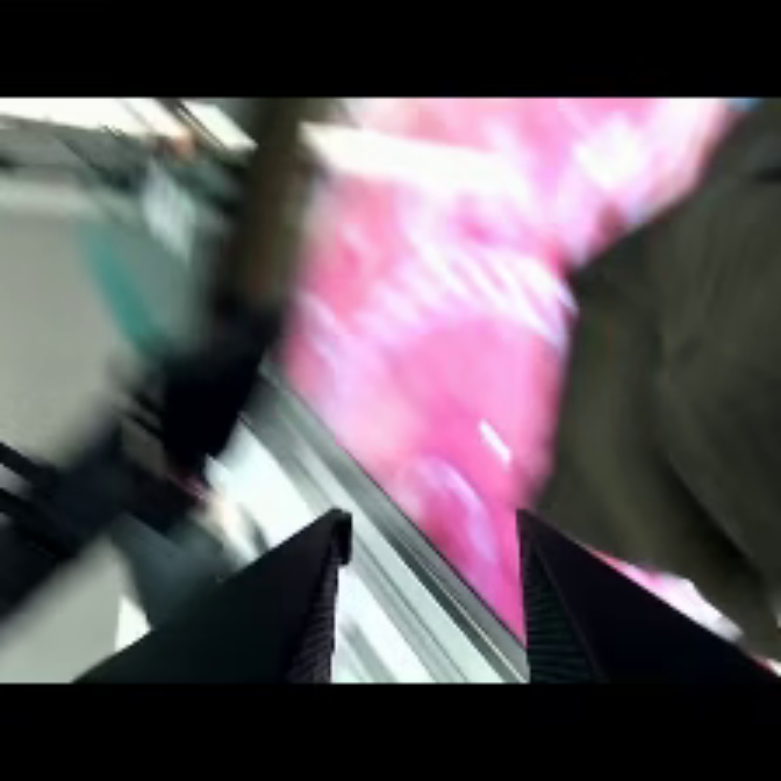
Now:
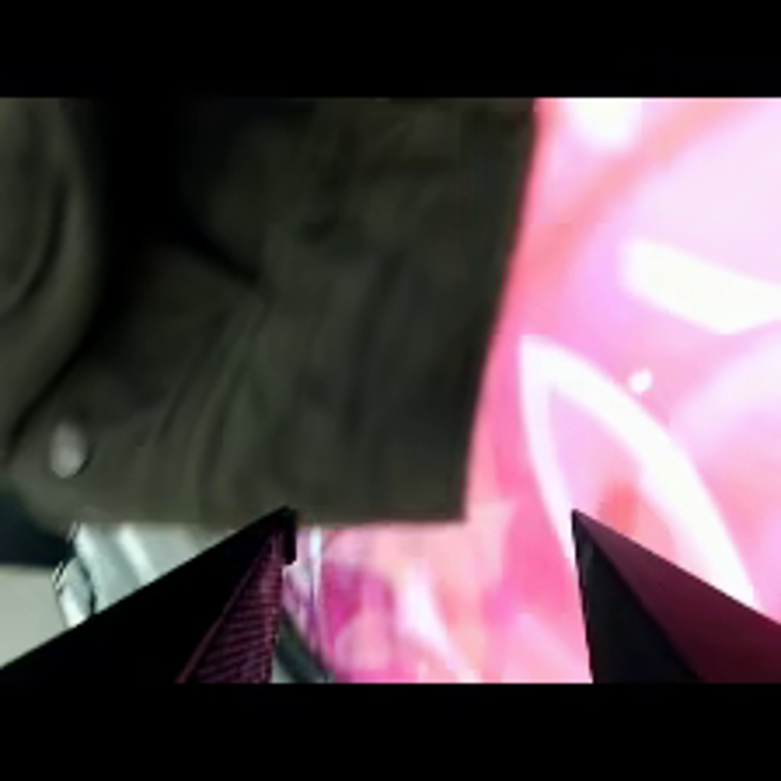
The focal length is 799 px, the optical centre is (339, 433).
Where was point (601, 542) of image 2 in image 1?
on the gripper
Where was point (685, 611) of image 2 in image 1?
on the gripper
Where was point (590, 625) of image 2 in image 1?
on the gripper
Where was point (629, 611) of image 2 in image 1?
on the gripper
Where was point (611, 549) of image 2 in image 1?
on the gripper
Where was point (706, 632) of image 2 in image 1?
on the gripper
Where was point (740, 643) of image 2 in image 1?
on the gripper
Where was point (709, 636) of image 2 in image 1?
on the gripper
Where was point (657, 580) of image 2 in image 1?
on the gripper
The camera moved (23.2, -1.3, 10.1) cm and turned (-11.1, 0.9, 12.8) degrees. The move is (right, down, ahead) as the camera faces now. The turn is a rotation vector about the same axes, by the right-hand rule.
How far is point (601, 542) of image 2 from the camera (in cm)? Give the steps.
In image 1: it moves with the camera, so can't triangulate
Depth ~ 14.5 cm
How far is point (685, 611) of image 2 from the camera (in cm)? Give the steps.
In image 1: it moves with the camera, so can't triangulate
Depth ~ 11.7 cm
